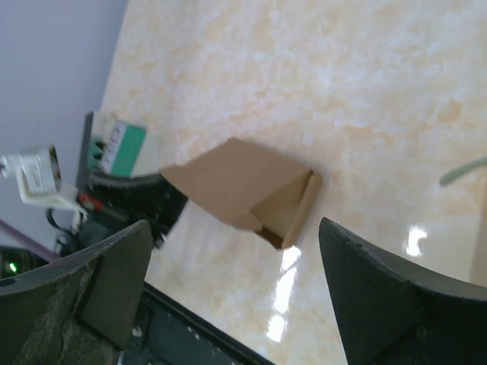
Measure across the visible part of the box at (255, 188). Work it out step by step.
Actual size ≈ 14.3 cm
Edges: (195, 159), (308, 214)
Size in pixels = √((308 - 195)² + (214 - 159)²) = 126 px
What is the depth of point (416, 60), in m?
0.275
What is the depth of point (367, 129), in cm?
29.4
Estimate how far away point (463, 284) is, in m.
0.076
